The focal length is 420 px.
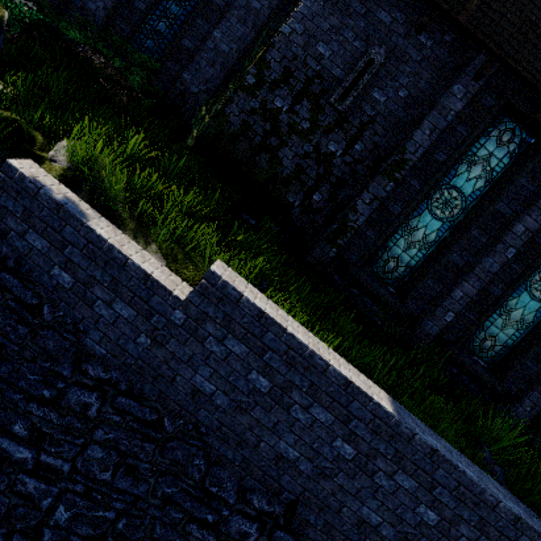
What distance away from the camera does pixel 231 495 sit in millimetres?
6377

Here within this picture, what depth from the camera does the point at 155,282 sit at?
5.76m

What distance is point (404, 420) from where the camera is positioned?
6.06 metres

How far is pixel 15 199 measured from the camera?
5.63m

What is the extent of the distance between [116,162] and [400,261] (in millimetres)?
6683

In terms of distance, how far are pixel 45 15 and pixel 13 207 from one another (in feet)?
27.5

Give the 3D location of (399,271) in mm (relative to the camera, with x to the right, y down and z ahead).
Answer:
(3080, -22, 10090)

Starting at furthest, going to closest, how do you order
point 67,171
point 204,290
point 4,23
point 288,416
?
point 4,23 > point 67,171 > point 288,416 > point 204,290

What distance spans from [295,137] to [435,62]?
11.3 feet

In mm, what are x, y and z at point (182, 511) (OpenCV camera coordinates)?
(-1245, 3353, 6448)

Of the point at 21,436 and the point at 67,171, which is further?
the point at 67,171

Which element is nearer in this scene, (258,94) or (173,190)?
(173,190)

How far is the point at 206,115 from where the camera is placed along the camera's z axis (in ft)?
35.4

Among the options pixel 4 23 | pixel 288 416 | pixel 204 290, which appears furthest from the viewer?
pixel 4 23

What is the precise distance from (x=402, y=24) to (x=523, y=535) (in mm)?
9289

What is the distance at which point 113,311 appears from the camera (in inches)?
233

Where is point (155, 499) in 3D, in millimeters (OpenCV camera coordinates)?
(-1620, 3191, 6439)

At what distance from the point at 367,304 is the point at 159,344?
551cm

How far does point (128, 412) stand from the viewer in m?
6.19

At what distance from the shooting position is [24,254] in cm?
582

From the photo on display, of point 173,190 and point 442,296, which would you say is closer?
point 173,190

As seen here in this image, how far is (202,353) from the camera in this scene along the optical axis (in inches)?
235

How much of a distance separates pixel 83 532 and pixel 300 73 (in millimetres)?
9122
